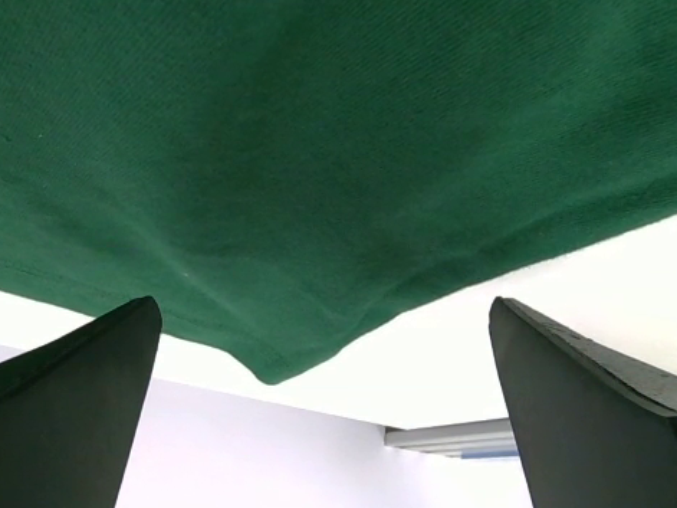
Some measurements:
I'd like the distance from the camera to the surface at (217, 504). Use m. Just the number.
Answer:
0.40
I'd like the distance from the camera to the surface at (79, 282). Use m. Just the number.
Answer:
0.17
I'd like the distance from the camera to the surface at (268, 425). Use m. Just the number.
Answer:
0.44
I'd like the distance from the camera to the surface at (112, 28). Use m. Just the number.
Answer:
0.08
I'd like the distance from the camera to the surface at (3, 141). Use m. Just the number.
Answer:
0.11
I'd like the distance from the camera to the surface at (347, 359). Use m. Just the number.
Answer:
0.25
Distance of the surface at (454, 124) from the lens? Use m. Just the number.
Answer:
0.09
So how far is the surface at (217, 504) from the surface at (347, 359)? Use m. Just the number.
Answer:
0.22
